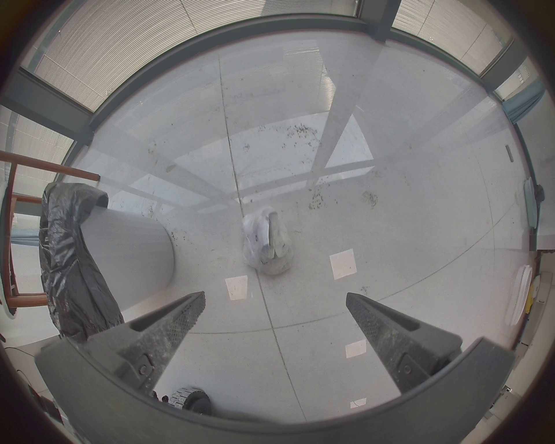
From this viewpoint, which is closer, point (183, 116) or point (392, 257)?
point (392, 257)

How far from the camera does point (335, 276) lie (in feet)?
0.840

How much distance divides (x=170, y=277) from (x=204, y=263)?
102 millimetres

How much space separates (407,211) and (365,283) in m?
0.167

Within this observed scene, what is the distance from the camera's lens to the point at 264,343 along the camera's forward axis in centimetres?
26.0

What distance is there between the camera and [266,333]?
0.262 metres

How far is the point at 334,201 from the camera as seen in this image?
0.865 ft

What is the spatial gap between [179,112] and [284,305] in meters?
0.552

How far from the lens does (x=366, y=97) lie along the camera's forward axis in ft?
0.863

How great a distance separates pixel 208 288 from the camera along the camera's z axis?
278 mm

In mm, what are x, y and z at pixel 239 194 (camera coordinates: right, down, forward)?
(-74, -55, 283)

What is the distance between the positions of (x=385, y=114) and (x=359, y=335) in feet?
1.636

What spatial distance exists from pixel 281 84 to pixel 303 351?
0.612 metres

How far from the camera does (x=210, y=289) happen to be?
0.911 feet

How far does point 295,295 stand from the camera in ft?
0.858

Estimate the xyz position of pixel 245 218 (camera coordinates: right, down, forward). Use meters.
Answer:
(-0.057, -0.008, 0.259)

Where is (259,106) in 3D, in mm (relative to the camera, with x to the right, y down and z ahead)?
(-42, -267, 290)

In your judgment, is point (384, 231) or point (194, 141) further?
point (194, 141)

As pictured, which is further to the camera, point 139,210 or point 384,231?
point 139,210

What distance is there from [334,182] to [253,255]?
0.635 feet

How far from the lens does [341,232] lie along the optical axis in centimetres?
25.9
